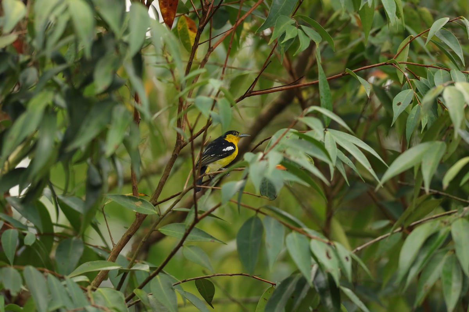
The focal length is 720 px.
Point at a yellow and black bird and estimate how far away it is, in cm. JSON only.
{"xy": [219, 153], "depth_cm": 116.6}
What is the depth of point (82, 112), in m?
0.658
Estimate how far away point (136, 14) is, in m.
0.658
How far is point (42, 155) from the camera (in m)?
0.641
